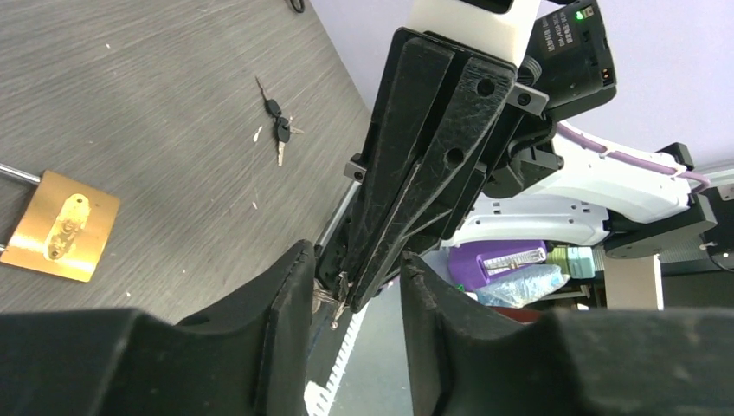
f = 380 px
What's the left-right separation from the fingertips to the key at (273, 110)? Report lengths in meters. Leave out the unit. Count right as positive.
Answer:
-0.114
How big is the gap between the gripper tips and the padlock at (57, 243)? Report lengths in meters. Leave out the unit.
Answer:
0.226
